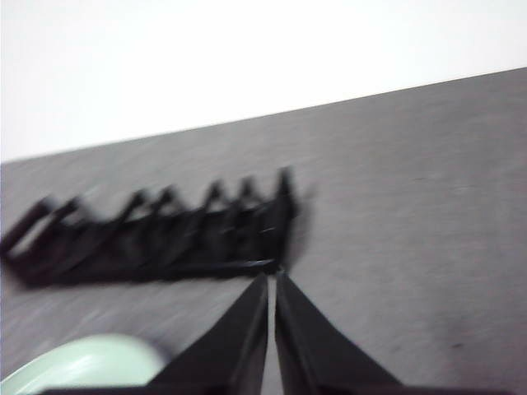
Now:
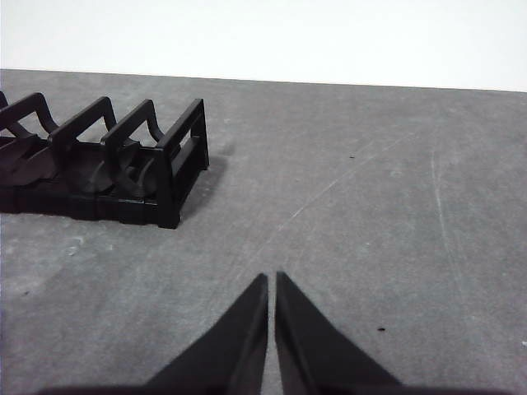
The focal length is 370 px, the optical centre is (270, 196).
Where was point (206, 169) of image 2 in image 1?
[296, 216]
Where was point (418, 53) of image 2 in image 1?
[472, 44]
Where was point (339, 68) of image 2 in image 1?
[395, 76]
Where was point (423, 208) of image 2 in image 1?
[489, 225]
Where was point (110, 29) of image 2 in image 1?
[192, 94]
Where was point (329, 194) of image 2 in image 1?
[403, 224]
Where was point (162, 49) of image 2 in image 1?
[236, 100]
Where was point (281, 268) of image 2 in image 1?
[372, 302]
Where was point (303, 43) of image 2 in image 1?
[356, 63]
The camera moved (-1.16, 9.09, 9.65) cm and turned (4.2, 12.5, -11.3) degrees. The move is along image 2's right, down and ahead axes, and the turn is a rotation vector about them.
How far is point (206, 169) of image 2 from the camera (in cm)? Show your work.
Match in image 1: (296, 216)
Lens distortion: small
Corrected for the turn = (296, 216) rotated by (-4.2, -12.5, 11.3) degrees = (208, 240)
Shift in y = 240 - 169 = 71 px
Pixels from centre = 240 - 196 = 44 px
Depth = (focal length * move down - pixels from centre * move ahead) / shift = (370 * 9.09 - 44 * 9.65) / 71 = (3363.3 - 424.6) / 71 = 2938.7 / 71 = 41.4 cm
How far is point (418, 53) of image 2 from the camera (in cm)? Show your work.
Match in image 1: (472, 44)
Lens distortion: small
Corrected for the turn = (472, 44) rotated by (-4.2, -12.5, 11.3) degrees = (394, 117)
Shift in y = 117 - 53 = 64 px
Pixels from centre = 117 - 196 = -79 px
Depth = (focal length * move down - pixels from centre * move ahead) / shift = (370 * 9.09 - (-79) * 9.65) / 64 = (3363.3 - (-762.35)) / 64 = 4125.65 / 64 = 64.5 cm
